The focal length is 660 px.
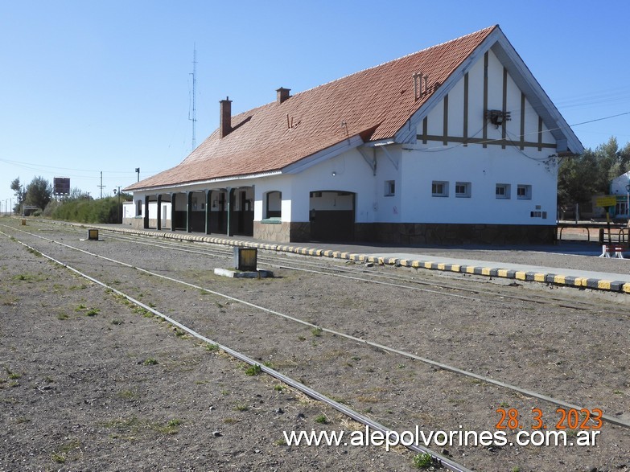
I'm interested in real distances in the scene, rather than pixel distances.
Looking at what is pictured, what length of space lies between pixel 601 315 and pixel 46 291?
10.6 metres

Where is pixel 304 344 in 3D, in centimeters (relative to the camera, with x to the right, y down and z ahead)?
(-14, 142, 862)

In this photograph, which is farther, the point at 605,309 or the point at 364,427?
the point at 605,309

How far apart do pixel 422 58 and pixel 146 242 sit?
17128mm

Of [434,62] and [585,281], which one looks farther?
[434,62]

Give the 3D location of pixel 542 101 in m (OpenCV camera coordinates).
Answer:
(10.94, -6.46, 31.61)

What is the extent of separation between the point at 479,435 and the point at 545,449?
50cm

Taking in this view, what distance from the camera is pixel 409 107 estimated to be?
29.5 meters

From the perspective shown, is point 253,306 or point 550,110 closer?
point 253,306

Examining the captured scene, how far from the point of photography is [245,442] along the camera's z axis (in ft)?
16.4

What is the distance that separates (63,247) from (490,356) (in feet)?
78.7

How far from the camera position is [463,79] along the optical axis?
99.2 ft

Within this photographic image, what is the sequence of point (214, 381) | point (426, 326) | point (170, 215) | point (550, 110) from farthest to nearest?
1. point (170, 215)
2. point (550, 110)
3. point (426, 326)
4. point (214, 381)

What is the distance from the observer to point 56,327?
9562mm

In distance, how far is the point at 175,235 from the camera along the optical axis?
4062cm

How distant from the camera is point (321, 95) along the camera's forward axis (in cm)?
4031

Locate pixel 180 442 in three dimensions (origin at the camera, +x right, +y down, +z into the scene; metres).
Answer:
(-1.02, 1.56, 4.97)

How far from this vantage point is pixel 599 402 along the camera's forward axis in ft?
19.9

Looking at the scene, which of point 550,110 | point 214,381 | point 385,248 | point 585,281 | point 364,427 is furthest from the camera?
point 550,110

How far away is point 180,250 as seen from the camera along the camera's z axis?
1093 inches

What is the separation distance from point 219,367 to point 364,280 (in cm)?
929

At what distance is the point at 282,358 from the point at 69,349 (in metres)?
2.67

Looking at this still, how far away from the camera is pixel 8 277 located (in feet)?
52.0
